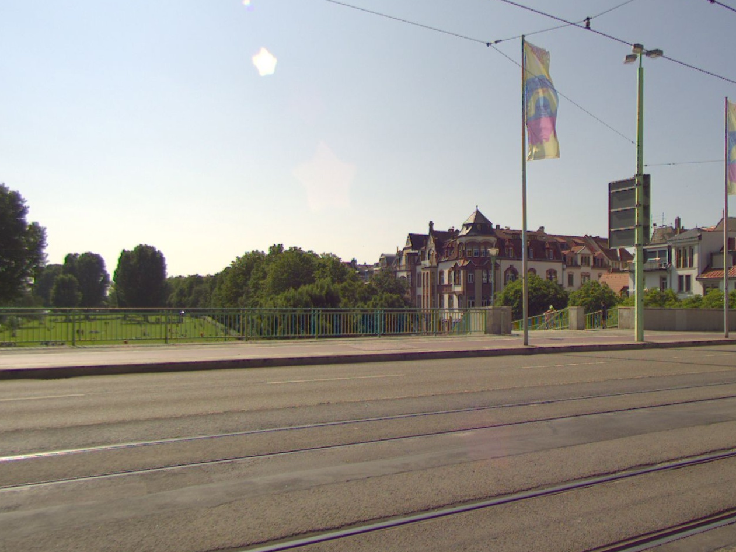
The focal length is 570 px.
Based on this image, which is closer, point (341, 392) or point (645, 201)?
point (341, 392)

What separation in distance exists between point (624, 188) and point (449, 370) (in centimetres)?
1393

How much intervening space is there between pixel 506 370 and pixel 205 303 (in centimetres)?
1086

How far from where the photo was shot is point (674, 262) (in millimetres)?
61204

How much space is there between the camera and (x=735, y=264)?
5404 centimetres

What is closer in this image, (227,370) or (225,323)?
(227,370)

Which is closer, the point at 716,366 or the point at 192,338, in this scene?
the point at 716,366

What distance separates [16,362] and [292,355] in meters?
5.67

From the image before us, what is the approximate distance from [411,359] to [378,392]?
18.6 feet

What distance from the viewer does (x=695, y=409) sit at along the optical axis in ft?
22.3

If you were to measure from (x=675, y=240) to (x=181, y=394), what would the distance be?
63.8m

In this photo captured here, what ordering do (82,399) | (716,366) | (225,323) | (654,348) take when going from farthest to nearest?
(225,323)
(654,348)
(716,366)
(82,399)

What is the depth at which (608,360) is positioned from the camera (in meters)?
13.9

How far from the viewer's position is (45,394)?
9.33 metres

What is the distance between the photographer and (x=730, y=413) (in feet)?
21.9

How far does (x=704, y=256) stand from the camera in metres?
58.6

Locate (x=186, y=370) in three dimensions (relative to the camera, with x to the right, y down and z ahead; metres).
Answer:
(-3.83, 1.95, 12.63)

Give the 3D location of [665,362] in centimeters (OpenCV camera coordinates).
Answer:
(717, 199, 1318)

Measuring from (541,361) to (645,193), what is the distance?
10777mm

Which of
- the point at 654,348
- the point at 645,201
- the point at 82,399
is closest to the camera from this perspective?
the point at 82,399

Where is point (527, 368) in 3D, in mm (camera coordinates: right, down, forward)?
(3468, 1927, 12140)

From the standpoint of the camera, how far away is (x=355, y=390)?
9475 millimetres

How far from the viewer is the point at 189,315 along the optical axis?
1852cm
